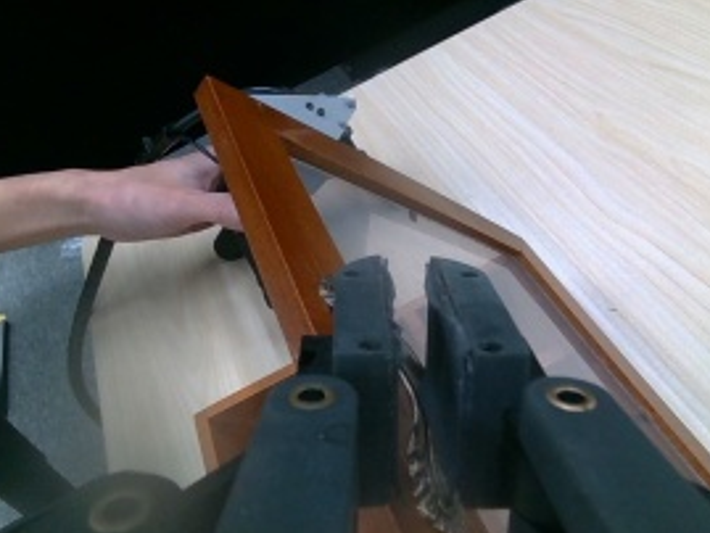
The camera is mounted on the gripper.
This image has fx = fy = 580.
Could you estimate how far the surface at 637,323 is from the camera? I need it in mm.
About 327 millimeters from the camera.
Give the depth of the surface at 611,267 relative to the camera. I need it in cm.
That's 35.3 centimeters.
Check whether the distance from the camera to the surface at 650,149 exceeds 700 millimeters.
nope
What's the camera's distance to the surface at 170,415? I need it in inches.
Around 15.0 inches.
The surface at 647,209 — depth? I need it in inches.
The depth is 14.6 inches.
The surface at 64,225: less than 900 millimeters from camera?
yep
